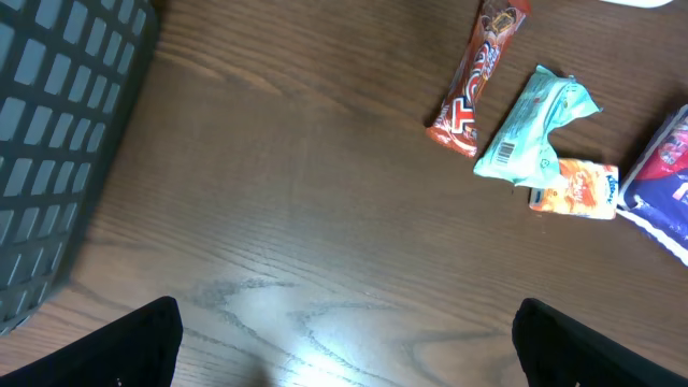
- remaining gripper advance to the green packet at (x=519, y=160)? Give it in cm. Digits only.
= 24.2
- Looking at this frame, should the TCP go left to align with the green packet? (Y/N)
= N
